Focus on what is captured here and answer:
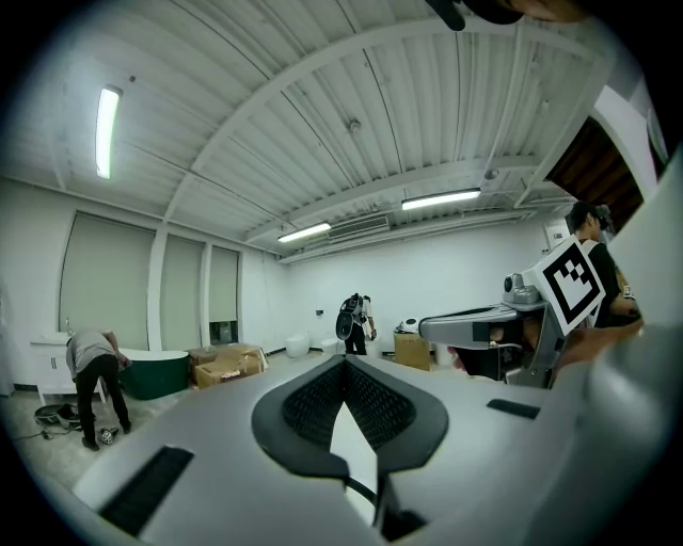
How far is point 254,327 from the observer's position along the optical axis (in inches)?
135.45

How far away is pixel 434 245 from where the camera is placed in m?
3.186

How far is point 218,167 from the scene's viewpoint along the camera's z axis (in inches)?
59.66

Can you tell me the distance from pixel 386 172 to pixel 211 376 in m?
3.385

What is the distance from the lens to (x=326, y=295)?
405.3 centimetres

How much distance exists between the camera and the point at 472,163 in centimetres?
153.7

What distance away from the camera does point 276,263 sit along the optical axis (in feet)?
14.449

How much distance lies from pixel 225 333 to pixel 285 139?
3.672 m

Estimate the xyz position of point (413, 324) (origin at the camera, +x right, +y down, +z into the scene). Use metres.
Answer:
(1.212, 0.877, 2.507)

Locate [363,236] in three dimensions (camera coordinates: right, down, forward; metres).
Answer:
(0.466, -0.779, 3.352)

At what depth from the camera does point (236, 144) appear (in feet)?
4.209

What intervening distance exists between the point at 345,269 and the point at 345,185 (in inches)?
83.18

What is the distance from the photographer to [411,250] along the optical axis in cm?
338.0

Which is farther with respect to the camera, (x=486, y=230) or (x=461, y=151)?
(x=486, y=230)

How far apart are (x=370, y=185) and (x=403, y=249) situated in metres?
1.778

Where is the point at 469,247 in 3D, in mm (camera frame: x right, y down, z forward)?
(2711, -529, 2882)

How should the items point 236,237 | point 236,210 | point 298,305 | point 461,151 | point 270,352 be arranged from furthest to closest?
point 298,305 → point 270,352 → point 236,237 → point 236,210 → point 461,151

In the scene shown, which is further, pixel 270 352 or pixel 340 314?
pixel 270 352

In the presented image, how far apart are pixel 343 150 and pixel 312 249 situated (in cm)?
263.6

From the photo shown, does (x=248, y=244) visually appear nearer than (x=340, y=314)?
No

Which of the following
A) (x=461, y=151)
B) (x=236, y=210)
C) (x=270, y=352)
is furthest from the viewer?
(x=270, y=352)

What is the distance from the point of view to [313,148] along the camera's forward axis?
1544 mm

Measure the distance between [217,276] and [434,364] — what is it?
4.593 m
